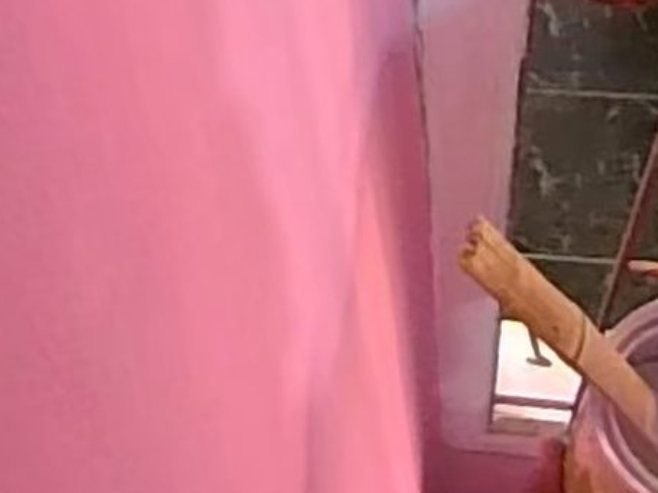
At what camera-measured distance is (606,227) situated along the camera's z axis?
6.225 feet

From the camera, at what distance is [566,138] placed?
189.4 cm

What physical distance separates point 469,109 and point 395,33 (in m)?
0.091

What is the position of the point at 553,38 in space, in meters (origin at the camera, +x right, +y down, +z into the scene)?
(0.369, -0.342, 1.874)

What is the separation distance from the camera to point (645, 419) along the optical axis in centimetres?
49.2

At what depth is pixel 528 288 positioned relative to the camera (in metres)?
0.436

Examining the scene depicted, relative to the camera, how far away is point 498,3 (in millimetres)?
542

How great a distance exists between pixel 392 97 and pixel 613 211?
136.5 centimetres

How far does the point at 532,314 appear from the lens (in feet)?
1.439

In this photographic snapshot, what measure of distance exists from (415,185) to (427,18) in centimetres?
16.3

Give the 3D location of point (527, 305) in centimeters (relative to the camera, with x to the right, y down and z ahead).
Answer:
(7.7, 2.3, 43.8)

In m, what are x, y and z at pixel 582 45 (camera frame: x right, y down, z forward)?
(0.417, -0.330, 1.869)

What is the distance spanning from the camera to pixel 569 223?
6.222 feet

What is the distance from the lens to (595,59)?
1868mm

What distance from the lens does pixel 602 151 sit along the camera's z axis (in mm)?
1886

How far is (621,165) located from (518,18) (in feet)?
4.598
